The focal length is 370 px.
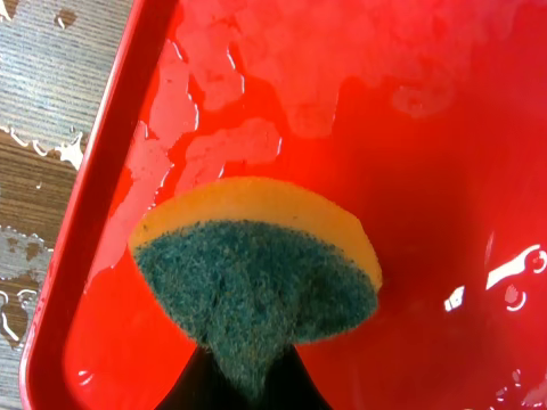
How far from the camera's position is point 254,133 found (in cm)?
17.7

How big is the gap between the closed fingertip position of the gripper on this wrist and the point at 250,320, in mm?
29

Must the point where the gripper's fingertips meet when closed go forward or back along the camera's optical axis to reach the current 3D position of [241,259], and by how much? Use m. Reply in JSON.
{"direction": "back", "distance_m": 0.025}

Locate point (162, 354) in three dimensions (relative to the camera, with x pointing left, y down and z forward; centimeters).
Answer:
(5.5, 7.4, 17.9)

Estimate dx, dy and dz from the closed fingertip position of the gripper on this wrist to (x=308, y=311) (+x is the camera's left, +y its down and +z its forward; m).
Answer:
(-0.015, -0.012, -0.017)

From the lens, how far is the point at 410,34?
18.3cm

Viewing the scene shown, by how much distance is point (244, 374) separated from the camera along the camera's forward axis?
0.06 meters

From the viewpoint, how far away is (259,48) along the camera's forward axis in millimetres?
174

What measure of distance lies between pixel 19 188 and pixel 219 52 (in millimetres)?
113

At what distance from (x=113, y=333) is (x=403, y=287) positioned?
0.483 feet

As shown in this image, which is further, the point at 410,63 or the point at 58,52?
the point at 410,63

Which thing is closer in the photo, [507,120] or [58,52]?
[58,52]

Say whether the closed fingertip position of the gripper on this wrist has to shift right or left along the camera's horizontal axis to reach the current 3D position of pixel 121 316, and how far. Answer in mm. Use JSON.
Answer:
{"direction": "left", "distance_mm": 66}

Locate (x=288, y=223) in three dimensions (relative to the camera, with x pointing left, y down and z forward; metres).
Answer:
(-0.003, 0.004, 0.074)

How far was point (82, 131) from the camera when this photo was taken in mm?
167

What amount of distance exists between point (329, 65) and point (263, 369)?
151 mm

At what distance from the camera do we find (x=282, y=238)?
2.81 inches

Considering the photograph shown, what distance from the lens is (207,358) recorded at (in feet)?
0.23

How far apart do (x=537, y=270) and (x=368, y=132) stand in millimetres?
117

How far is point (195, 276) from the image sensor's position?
7.2cm

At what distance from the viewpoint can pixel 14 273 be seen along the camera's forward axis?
0.17 metres

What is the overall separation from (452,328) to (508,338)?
32 millimetres

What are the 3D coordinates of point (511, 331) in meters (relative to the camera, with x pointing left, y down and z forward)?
(-0.126, 0.068, 0.204)

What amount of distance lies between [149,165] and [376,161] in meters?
0.11

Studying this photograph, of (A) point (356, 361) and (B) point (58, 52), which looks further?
(A) point (356, 361)
